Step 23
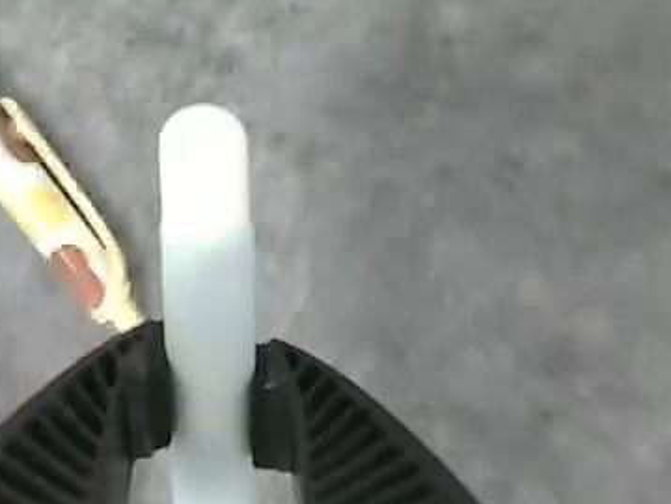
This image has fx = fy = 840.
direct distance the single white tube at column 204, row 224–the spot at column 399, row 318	94 mm
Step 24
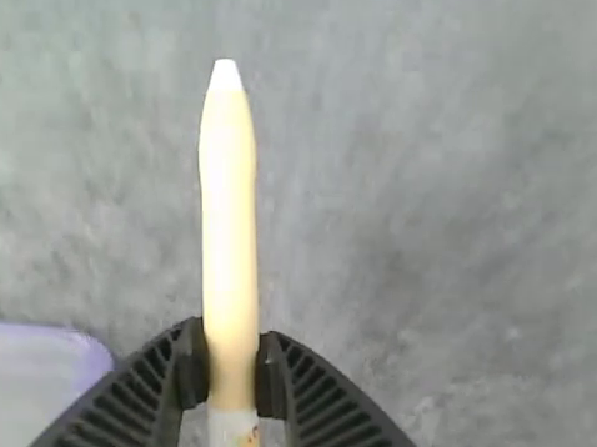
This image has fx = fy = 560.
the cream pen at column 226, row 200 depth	108 mm
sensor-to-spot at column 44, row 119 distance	227 mm
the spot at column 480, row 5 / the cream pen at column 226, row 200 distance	196 mm
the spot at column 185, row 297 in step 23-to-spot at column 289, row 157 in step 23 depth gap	67 mm
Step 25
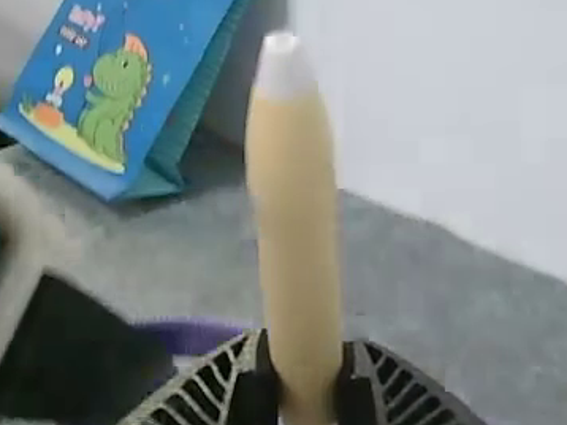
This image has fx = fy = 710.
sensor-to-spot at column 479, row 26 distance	485 mm
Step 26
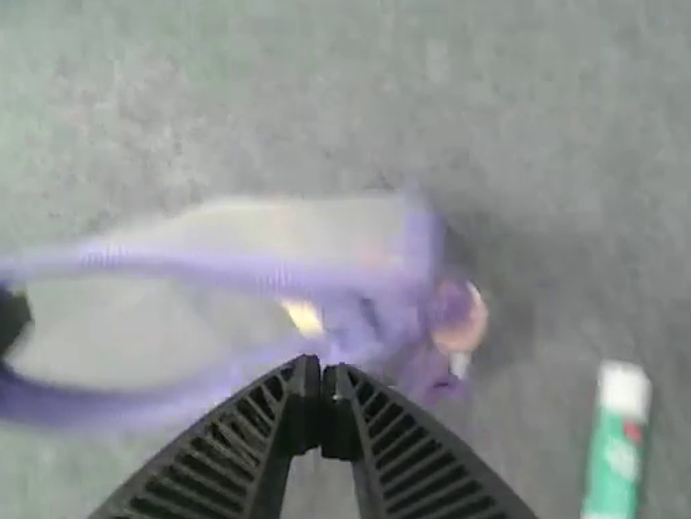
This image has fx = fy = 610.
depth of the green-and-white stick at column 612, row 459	277 mm
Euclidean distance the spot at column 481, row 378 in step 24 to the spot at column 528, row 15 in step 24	159 mm
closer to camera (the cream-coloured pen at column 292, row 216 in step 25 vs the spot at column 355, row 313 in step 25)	The cream-coloured pen at column 292, row 216 in step 25
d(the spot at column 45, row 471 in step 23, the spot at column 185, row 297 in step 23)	30 mm
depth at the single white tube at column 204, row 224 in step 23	109 mm
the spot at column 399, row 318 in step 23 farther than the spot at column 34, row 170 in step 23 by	26 mm
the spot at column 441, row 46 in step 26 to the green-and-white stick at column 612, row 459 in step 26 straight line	267 mm
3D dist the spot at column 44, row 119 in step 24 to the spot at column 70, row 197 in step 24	34 mm
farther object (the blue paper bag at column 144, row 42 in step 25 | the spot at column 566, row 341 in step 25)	The blue paper bag at column 144, row 42 in step 25
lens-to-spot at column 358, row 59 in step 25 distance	570 mm
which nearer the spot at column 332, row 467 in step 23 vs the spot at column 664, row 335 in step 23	The spot at column 332, row 467 in step 23
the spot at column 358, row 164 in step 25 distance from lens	612 mm
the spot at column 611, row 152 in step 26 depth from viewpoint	341 mm
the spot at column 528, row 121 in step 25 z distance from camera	486 mm
